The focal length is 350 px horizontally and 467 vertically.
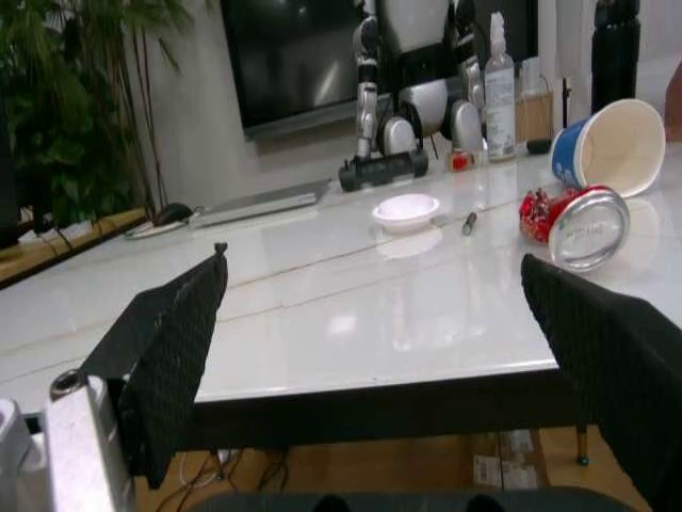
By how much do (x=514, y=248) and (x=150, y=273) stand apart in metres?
0.513

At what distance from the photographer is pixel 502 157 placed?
73.5 cm

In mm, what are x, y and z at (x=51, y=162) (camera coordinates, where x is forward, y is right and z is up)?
(2199, -1808, 452)

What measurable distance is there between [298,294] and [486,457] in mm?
806

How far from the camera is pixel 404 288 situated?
1.068 ft

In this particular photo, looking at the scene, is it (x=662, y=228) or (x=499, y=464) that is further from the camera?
(x=499, y=464)

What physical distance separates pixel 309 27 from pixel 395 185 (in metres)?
1.912

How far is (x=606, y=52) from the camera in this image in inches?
26.84

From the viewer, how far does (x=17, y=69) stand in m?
2.136

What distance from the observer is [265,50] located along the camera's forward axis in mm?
2403

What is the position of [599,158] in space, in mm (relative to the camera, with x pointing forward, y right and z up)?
(482, 375, 104)

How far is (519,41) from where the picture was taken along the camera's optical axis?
2.223 metres

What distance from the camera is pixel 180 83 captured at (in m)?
2.648

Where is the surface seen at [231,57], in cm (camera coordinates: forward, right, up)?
(243.0, -72.4, 105.5)

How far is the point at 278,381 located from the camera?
0.790 feet

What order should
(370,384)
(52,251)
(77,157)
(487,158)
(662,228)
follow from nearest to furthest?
(370,384) → (662,228) → (487,158) → (52,251) → (77,157)

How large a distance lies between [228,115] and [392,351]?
2719 millimetres

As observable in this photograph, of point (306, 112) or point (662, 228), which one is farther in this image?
point (306, 112)

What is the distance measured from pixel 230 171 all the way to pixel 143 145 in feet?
2.327

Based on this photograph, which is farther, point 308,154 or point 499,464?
point 308,154

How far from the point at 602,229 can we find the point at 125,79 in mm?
2858

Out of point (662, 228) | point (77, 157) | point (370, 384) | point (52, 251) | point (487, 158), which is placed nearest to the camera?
point (370, 384)

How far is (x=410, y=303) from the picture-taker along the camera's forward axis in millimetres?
299
